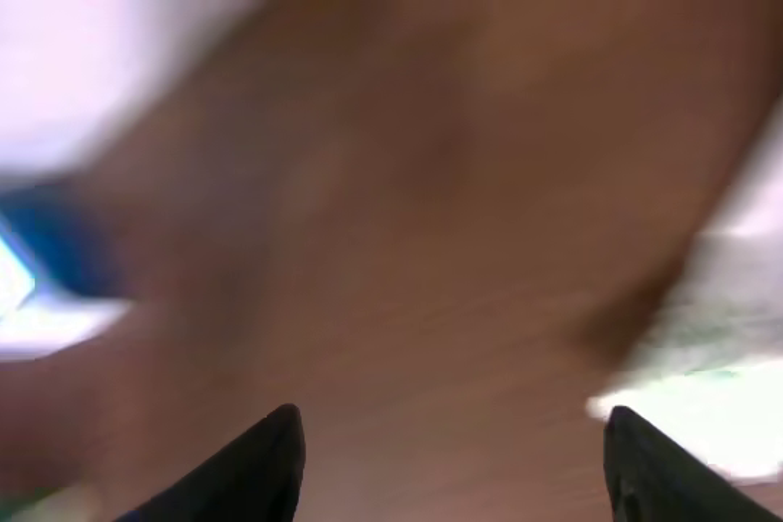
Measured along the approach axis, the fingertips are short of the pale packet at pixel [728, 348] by 10 cm.
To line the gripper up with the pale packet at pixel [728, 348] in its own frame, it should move 12 cm right and 5 cm down.
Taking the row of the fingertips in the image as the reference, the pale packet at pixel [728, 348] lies above it.
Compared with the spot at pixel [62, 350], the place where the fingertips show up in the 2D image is lower.
